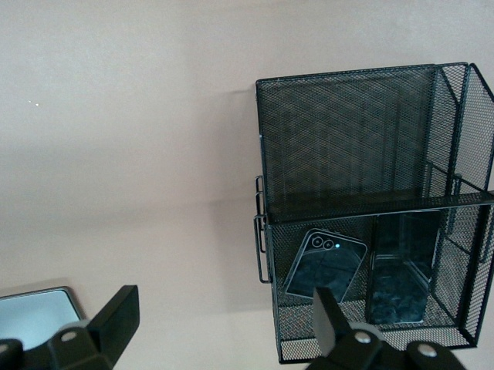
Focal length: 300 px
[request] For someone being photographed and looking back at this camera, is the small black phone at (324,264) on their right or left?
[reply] left
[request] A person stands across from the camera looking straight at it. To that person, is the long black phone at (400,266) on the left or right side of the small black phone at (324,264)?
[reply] left
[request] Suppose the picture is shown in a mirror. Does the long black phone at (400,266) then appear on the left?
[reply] yes
